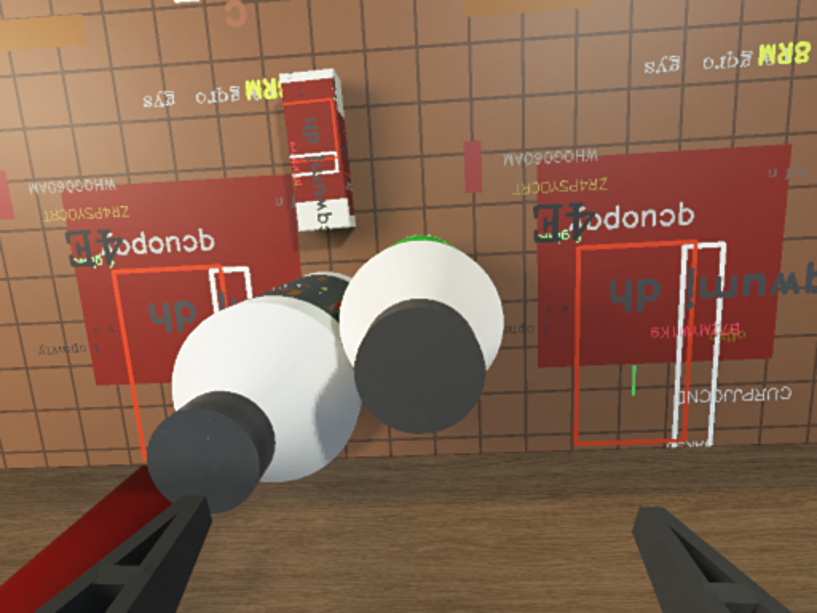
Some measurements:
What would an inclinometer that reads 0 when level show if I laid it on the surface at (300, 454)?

55 degrees

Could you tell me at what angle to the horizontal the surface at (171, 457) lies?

0 degrees

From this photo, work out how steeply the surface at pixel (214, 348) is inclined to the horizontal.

55 degrees

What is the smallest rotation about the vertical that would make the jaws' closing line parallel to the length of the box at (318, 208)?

85 degrees

